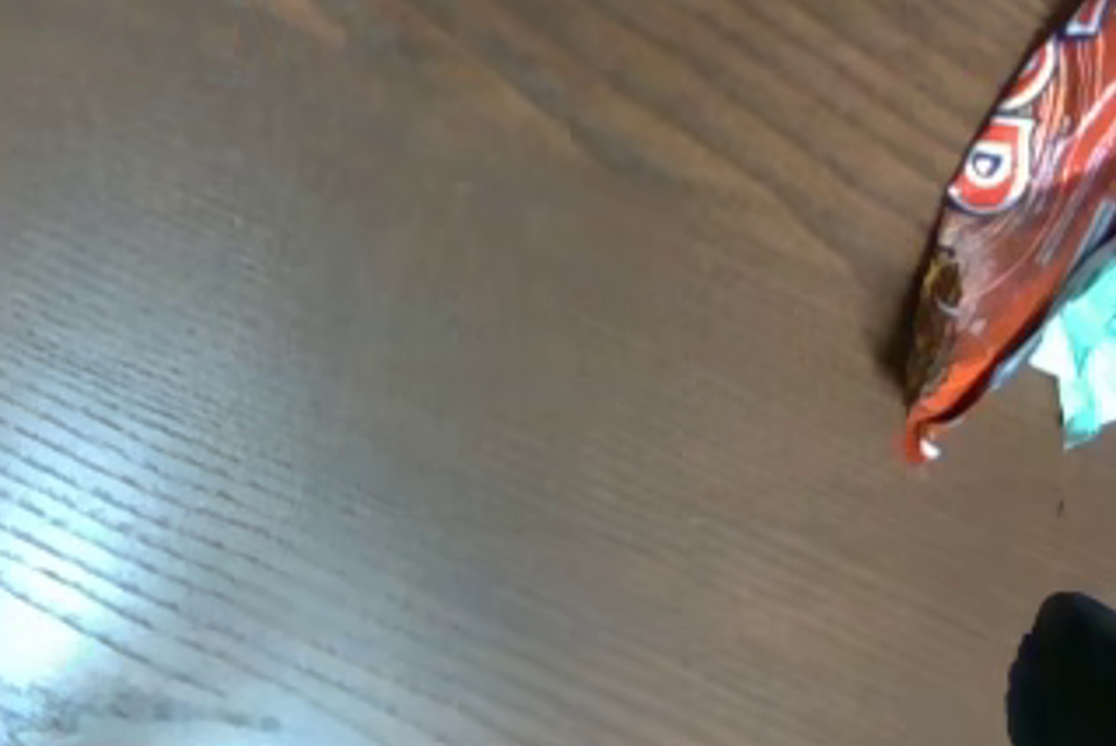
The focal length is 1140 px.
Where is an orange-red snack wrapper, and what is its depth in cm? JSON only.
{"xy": [1107, 124], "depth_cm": 31.0}
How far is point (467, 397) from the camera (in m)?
0.324
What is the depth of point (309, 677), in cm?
32.5
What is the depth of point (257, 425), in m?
0.317
